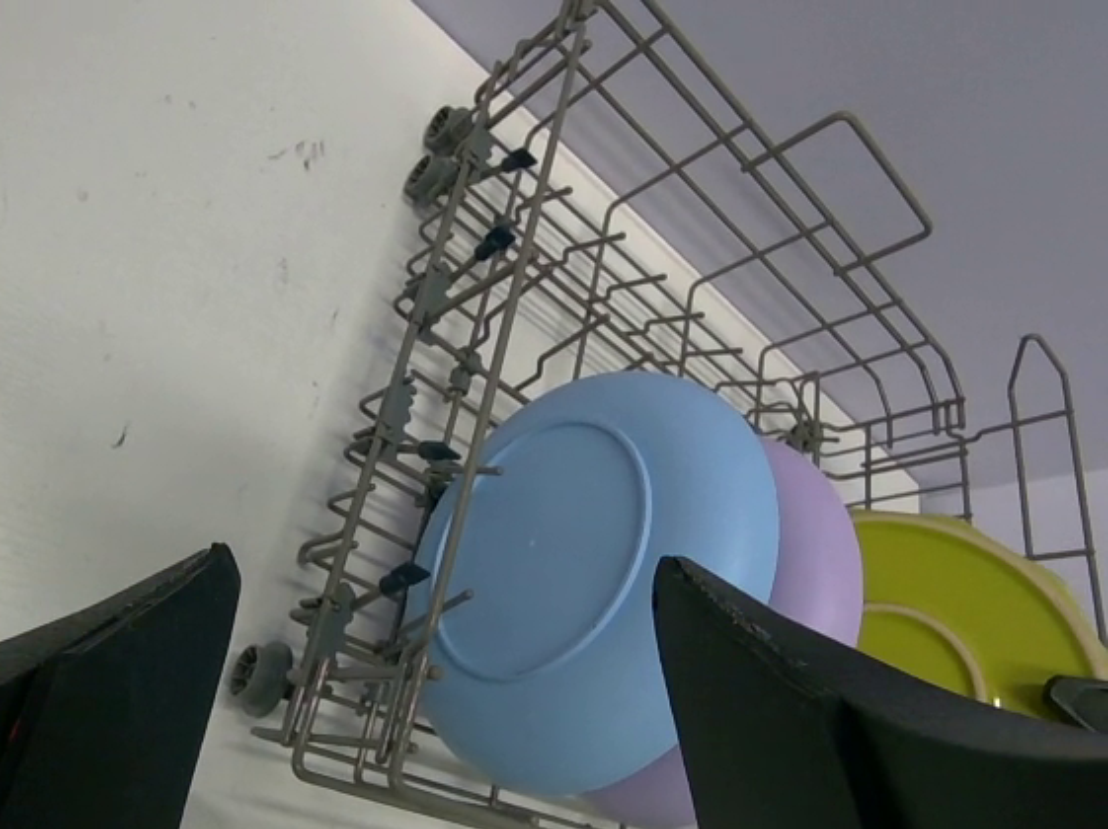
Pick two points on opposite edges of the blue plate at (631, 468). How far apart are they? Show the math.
Physical size ≈ 17.5 cm
Edges: (554, 795), (665, 375)
Apparent size = sqrt((665 - 554)^2 + (795 - 375)^2) = 434 px
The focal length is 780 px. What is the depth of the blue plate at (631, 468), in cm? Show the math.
Depth = focal length * physical size / apparent size = 780 * 17.5 / 434 = 31.5 cm
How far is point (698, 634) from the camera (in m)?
0.12
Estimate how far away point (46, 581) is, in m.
0.34
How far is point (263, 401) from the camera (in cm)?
41.7
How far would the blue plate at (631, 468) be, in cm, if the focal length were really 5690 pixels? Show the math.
Depth = focal length * physical size / apparent size = 5690 * 17.5 / 434 = 229.4 cm
